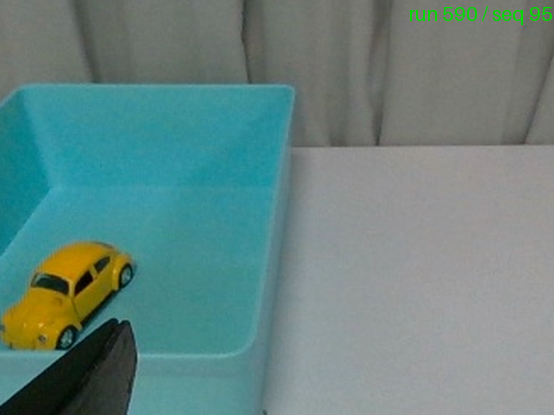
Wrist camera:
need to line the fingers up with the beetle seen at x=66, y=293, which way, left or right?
left

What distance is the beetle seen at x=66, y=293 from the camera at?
about 42.1 centimetres

